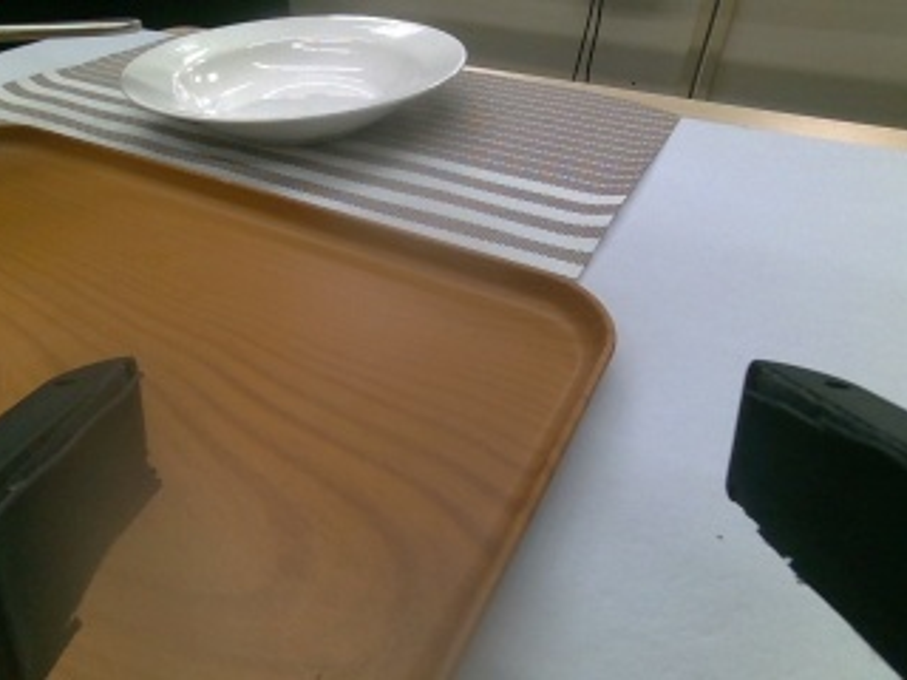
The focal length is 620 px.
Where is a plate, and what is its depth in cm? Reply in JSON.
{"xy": [293, 77], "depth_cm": 43.1}
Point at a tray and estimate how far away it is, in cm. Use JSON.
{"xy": [372, 364], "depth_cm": 20.9}
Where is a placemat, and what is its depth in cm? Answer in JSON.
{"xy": [497, 168], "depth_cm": 32.7}
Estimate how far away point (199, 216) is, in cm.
29.0
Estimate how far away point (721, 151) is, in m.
0.338
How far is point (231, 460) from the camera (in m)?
0.180
